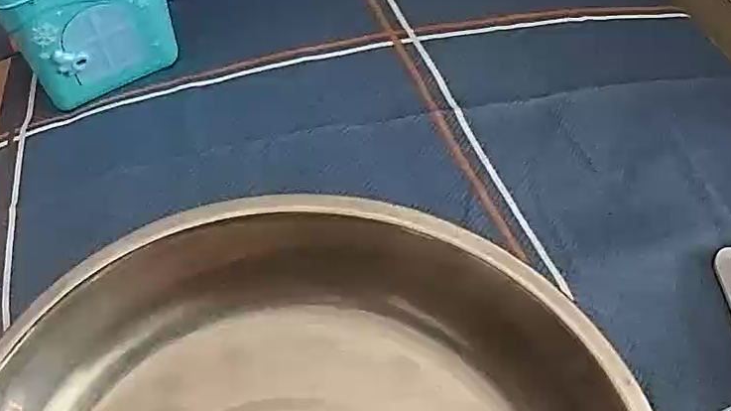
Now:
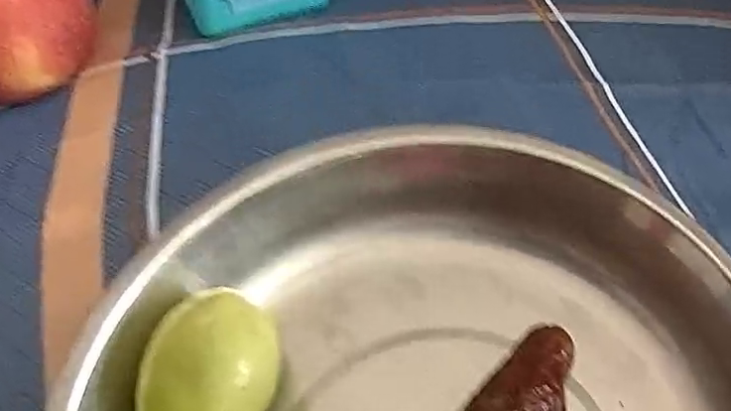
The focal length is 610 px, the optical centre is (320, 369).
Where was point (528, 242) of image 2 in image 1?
[356, 302]
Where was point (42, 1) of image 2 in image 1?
out of view
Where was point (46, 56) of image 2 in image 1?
out of view
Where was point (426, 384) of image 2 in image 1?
out of view
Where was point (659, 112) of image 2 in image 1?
[515, 132]
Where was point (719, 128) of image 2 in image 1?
[585, 139]
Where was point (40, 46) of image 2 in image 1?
out of view
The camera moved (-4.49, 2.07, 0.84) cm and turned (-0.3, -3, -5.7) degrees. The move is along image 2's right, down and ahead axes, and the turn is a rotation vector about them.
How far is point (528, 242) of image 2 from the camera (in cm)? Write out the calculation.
In image 1: (356, 302)
Lens distortion: too large to triangulate
Depth by eye: about 19.3 cm
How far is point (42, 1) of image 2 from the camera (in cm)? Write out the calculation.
In image 1: out of view, so can't triangulate
Depth by eye: about 21.6 cm
